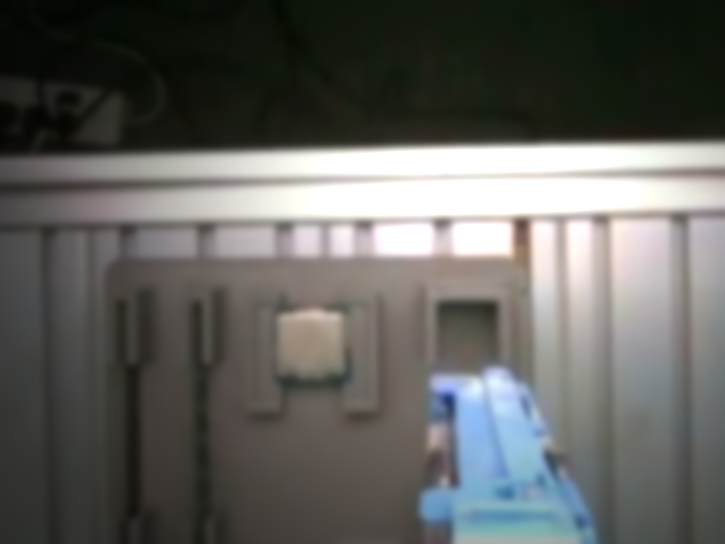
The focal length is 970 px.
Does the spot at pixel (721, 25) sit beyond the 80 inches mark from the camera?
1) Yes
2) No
2)
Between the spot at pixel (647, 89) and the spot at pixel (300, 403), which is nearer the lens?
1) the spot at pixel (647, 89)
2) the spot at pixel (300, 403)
2)
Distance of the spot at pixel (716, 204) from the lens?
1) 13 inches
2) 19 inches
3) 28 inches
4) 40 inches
2)
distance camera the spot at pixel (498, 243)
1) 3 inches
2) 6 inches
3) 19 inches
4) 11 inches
3)
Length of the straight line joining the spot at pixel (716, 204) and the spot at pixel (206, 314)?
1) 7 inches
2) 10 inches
2)
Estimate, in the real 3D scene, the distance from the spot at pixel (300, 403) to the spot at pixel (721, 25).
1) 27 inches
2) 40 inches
2)
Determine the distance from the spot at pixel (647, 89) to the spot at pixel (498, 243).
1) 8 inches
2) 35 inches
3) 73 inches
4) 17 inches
2)
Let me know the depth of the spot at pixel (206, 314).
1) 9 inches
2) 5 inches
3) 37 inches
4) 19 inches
4)
